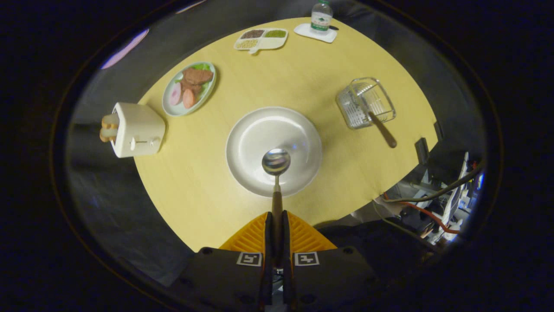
1. Which one is more distant from the lens: the fork @ (383, 129) or the round yellow table @ (311, 73)?
The round yellow table.
2. Where along the depth axis is the spot at pixel (259, 248), counting from the camera in centimeters?
~7.8 cm.
3. From where this photo was taken, how far away is the white plate @ (255, 130) in centimeters?
~30.9 cm.
